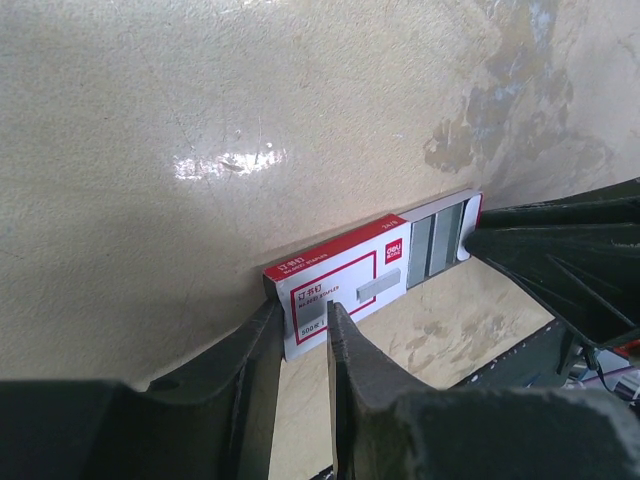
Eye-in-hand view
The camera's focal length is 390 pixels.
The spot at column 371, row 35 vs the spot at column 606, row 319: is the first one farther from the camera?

Nope.

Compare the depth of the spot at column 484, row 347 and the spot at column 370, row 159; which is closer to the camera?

The spot at column 370, row 159.

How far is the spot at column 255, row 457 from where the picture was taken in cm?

9.9 centimetres.

